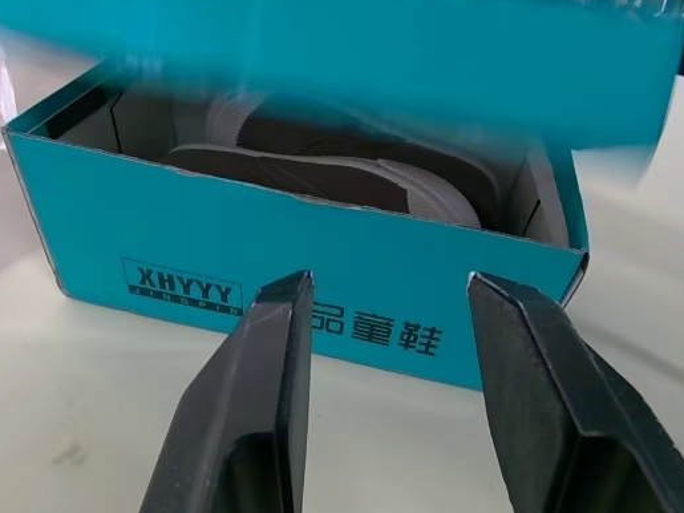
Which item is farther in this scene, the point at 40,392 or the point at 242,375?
the point at 40,392

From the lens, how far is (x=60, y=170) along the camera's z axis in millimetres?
199

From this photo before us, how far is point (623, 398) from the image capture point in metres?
0.06

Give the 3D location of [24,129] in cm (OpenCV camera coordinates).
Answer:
(-12.1, -4.8, 19.9)

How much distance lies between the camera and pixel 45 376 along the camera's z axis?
0.22 m

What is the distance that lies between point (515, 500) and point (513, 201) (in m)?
0.20

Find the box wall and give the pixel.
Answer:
(191, 249)

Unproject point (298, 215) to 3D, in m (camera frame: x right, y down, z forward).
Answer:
(-0.015, -0.014, 0.186)

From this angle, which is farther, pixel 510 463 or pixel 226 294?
pixel 226 294

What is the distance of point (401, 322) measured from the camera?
8.22 inches

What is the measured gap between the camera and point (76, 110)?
222 mm

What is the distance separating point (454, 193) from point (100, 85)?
0.17m

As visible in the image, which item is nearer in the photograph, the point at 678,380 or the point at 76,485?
the point at 76,485

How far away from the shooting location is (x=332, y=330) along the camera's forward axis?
22.1 centimetres

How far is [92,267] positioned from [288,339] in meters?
0.19

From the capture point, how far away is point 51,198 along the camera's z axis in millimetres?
211

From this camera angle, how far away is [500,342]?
0.270 ft

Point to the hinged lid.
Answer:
(322, 43)

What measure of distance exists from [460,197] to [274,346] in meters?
0.18
